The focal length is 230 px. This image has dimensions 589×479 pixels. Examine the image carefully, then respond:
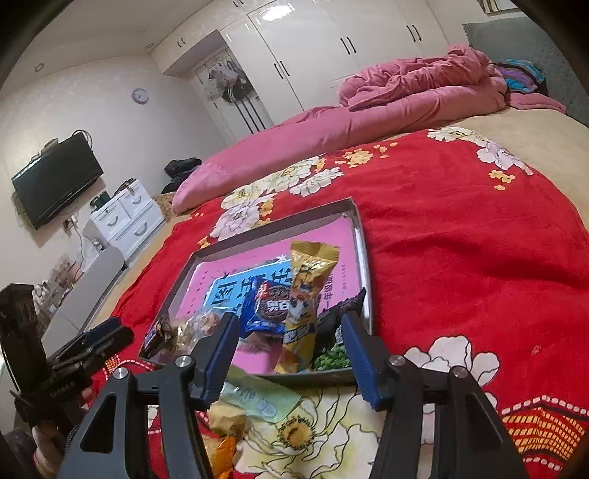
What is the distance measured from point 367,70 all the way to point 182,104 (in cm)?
280.0

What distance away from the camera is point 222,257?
0.388 m

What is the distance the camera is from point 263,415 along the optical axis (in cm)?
15.4

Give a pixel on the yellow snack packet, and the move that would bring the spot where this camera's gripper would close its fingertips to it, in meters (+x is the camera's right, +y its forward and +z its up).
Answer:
(307, 294), offset (0.009, 0.023, 0.011)

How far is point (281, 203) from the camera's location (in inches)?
16.39

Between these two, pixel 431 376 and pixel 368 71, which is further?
pixel 368 71

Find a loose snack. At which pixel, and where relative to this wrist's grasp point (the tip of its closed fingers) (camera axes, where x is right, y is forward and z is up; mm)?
(254, 399), offset (-33, 33, -82)

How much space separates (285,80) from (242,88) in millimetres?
971

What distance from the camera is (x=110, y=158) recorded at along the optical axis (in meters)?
1.432

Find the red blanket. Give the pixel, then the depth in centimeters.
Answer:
[459, 240], 17.7 centimeters

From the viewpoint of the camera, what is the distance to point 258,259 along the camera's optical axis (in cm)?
33.7

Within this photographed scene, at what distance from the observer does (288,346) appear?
0.163 meters

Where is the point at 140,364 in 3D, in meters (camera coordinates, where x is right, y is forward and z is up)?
(-0.229, 0.257, -0.160)

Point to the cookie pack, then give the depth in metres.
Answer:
(265,306), 0.196 metres

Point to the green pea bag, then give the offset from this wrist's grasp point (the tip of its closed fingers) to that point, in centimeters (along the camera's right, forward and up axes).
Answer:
(331, 359), offset (2.8, 2.7, -4.0)

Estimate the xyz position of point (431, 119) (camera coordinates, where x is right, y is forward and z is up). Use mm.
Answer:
(421, 489, 416)

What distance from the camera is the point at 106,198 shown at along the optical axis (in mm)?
1222

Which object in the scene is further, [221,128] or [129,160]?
[221,128]

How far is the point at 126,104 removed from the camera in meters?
1.514

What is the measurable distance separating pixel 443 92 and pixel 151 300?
0.986 meters

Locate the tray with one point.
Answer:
(363, 258)

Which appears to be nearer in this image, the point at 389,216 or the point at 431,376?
the point at 431,376

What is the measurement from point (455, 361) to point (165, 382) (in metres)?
0.164
